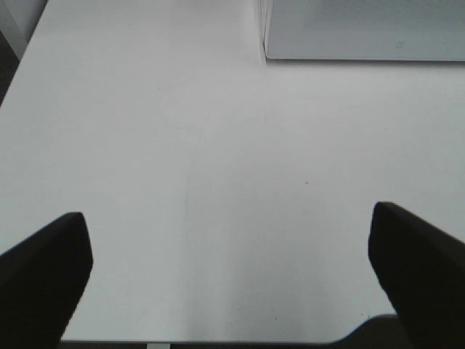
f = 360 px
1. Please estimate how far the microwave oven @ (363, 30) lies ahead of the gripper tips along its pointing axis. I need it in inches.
15.2
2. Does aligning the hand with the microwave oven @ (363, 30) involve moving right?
Yes.
